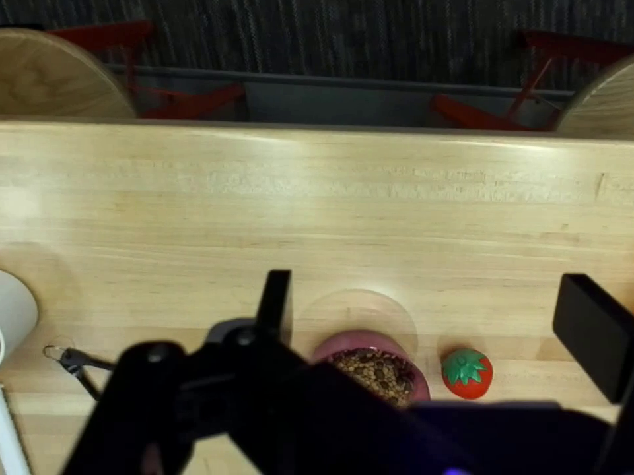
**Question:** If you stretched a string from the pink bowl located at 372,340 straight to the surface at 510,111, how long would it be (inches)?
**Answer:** 37.5 in

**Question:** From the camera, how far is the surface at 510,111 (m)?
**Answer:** 1.172 m

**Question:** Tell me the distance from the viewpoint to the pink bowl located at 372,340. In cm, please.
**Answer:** 42.3 cm

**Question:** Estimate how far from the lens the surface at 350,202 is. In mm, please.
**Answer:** 407 mm

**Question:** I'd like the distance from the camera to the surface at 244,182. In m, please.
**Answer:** 0.405 m

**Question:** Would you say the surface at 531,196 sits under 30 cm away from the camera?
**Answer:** no

